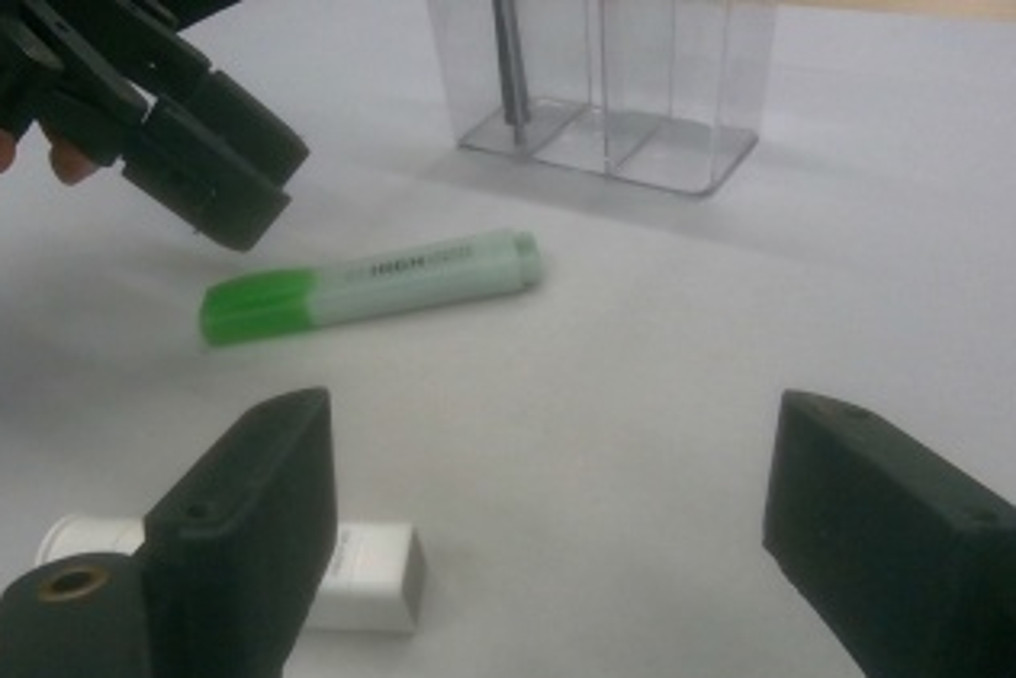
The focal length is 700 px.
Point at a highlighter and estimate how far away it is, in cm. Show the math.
Location: (371, 281)
Endpoints: (201, 316), (540, 258)
Span in pixels = sqrt((540 - 201)^2 + (316 - 258)^2) = 344 px
Actual span: about 12.1 cm
Depth = focal length * actual span / span in pixels = 700 * 12.1 / 344 = 24.6 cm
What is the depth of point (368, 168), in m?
0.328
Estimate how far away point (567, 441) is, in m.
0.197
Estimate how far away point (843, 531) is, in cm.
8.2
